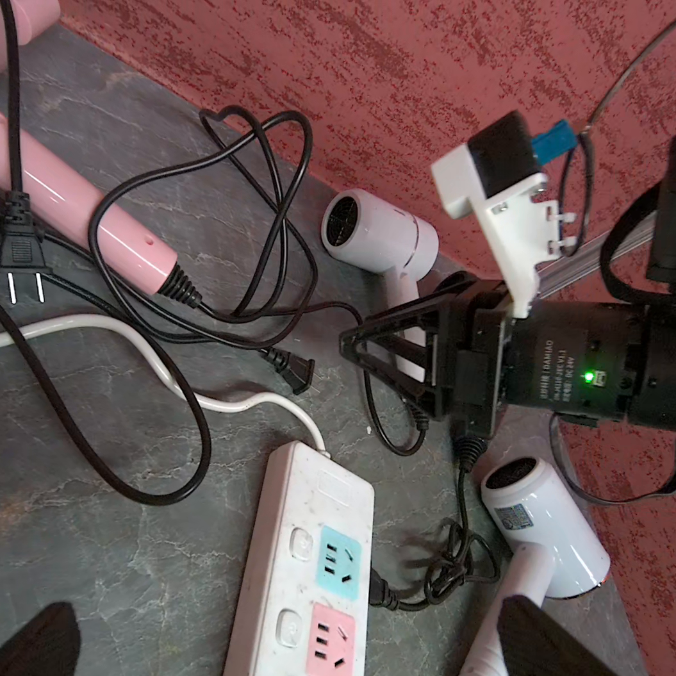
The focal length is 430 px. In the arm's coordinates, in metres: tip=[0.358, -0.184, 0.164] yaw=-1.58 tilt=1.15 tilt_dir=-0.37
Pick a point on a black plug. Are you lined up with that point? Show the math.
Black plug: at (289, 364)
Spot straight below the gripper: (83, 642)
Gap right in the image ≈ 0.107 m
Gap up in the image ≈ 0.175 m
Image right, in the arm's axes = (cos(yaw), sin(yaw)) = (cos(-1.58), sin(-1.58)) = (-0.009, -1.000)
Image up, in the arm's axes = (-sin(yaw), cos(yaw)) = (1.000, -0.009)
Move = gap right × image right + gap up × image up = 0.107 × (-0.009, -1.000) + 0.175 × (1.000, -0.009) = (0.174, -0.109) m
Target = tip + move = (0.358, -0.184) + (0.174, -0.109) = (0.532, -0.293) m
Length of the move = √(0.174² + (-0.109)²) = 0.205 m
Lined up (within 0.02 m)? 0.205 ≥ 0.02, so no
